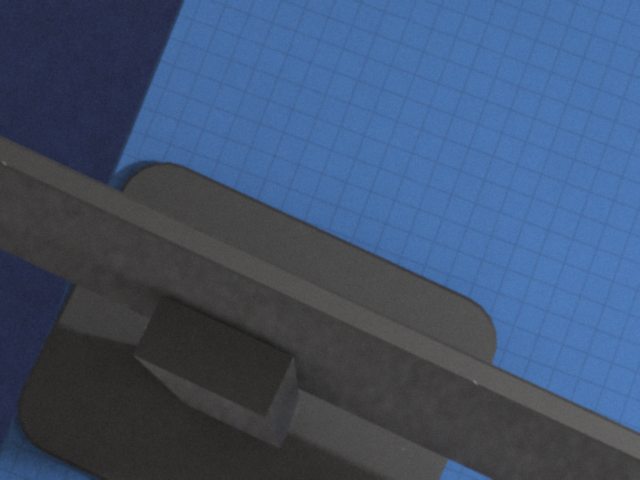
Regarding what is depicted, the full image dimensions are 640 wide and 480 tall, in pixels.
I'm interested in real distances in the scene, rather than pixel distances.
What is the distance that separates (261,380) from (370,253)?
11.42 inches

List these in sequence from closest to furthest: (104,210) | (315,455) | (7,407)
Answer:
(104,210), (315,455), (7,407)

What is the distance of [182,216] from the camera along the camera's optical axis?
0.944 m

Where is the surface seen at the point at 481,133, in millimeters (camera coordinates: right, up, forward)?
(88, 58, 962)

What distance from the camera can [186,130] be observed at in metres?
0.962

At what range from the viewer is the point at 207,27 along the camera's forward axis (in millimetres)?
972

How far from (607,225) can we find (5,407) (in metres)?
0.965

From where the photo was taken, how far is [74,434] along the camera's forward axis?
0.925 meters

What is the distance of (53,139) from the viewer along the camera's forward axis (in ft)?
5.971

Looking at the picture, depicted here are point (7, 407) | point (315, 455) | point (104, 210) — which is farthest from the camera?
point (7, 407)

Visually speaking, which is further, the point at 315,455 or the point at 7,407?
the point at 7,407

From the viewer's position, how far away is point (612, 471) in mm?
552

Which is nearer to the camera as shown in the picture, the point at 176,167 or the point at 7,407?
the point at 176,167

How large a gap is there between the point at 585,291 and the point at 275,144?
0.186m

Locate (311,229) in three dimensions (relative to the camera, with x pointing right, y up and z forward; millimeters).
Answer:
(-5, 6, 943)

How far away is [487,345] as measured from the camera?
36.74 inches

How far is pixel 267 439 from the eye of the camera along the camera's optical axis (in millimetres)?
877

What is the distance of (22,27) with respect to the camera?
6.034ft

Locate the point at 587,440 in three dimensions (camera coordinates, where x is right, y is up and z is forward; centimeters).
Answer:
(7.7, -5.7, 50.3)

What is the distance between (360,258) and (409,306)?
0.037 m

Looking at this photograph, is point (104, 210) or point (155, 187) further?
point (155, 187)

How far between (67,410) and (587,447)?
0.461 meters

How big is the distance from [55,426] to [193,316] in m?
0.286
